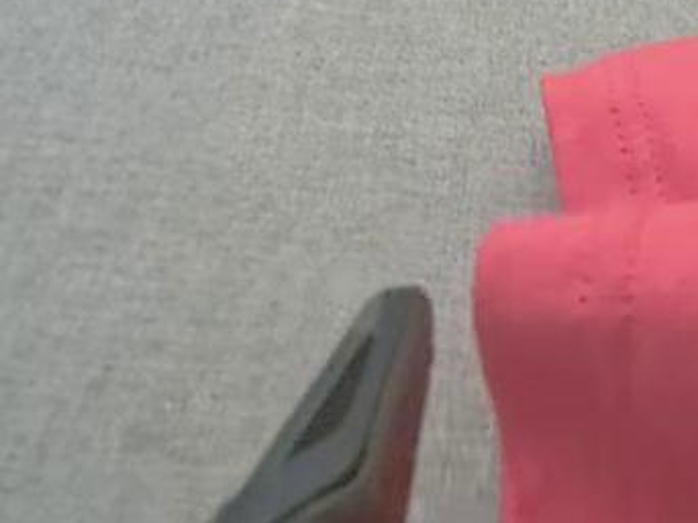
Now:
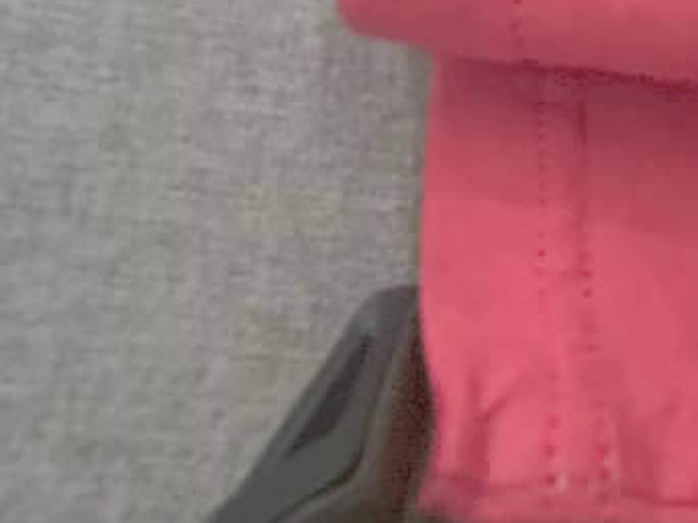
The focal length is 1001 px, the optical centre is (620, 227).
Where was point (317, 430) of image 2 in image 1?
on the gripper
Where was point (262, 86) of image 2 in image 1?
out of view
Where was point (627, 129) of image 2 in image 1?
out of view
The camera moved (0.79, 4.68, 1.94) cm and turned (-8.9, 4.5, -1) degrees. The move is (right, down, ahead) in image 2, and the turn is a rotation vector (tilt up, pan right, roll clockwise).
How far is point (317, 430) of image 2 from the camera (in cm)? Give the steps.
Same point in image 1: it moves with the camera, so can't triangulate
Depth ≈ 8.3 cm
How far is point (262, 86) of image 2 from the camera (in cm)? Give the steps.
Same point in image 1: out of view, so can't triangulate
Depth ≈ 11.2 cm
